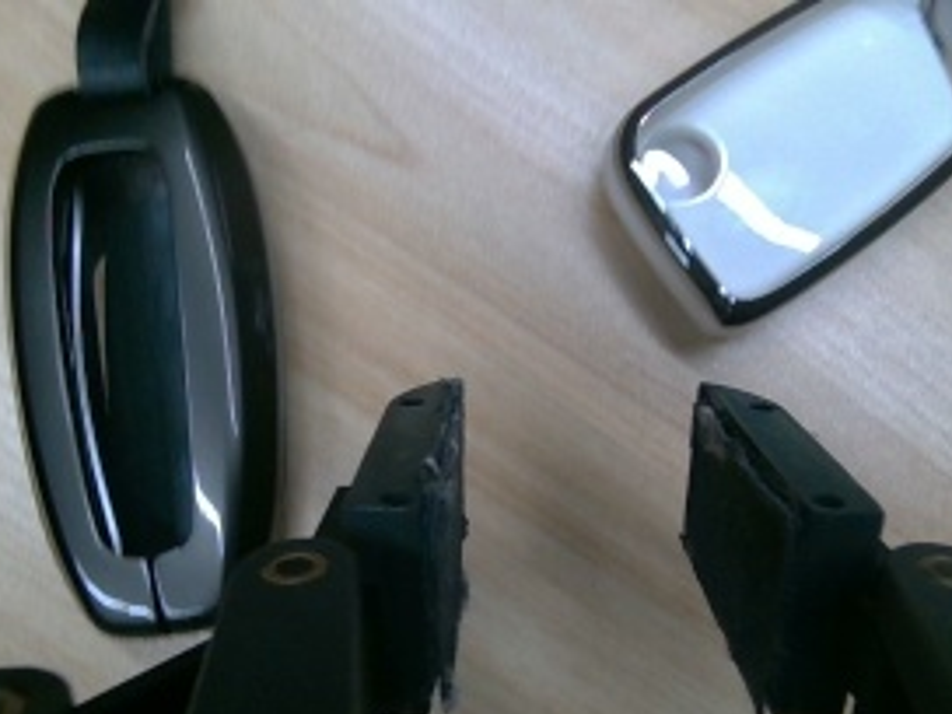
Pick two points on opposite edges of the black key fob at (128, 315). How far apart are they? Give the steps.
Actual size ~ 3.9 cm
Endpoints: (15, 326), (270, 303)
Apparent size = sqrt((270 - 15)**2 + (326 - 303)**2) = 256 px
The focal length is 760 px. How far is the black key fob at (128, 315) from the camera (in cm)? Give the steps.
Depth = focal length * actual size / apparent size = 760 * 3.9 / 256 = 11.6 cm
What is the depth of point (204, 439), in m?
0.119
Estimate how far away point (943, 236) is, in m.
0.136
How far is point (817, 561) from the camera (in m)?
0.072
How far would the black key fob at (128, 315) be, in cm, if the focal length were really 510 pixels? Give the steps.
Depth = focal length * actual size / apparent size = 510 * 3.9 / 256 = 7.8 cm
